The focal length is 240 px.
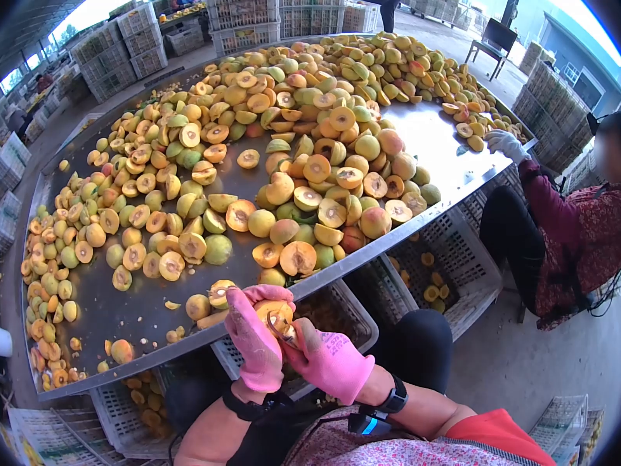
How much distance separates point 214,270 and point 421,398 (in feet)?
1.452

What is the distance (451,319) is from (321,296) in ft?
1.475

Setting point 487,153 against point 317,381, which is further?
point 487,153

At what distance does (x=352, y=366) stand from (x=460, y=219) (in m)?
0.641

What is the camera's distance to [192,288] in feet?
1.440

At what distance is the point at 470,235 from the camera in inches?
25.73

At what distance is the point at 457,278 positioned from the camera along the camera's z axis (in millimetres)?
788

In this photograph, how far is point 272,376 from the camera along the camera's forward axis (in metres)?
0.259

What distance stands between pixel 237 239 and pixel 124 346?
0.367 meters

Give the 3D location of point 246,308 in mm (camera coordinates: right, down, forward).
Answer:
(-76, 90, 270)

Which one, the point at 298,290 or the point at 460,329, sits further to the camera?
the point at 460,329

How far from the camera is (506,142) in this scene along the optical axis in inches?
19.50

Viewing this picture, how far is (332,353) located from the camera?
0.273m

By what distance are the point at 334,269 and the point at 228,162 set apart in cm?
40.8

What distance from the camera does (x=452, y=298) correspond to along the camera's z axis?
31.94 inches

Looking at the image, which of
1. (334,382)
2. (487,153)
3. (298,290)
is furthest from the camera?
(487,153)

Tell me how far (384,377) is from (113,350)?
54.1 cm

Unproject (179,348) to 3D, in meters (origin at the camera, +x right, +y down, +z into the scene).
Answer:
(-0.227, 0.200, 0.335)

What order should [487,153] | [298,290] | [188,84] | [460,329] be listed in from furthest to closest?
1. [188,84]
2. [487,153]
3. [460,329]
4. [298,290]

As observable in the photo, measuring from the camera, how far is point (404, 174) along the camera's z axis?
51.8cm

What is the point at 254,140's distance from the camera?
0.625 meters

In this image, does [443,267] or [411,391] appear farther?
[443,267]

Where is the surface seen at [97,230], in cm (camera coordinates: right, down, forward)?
(-55.4, -1.3, 43.8)
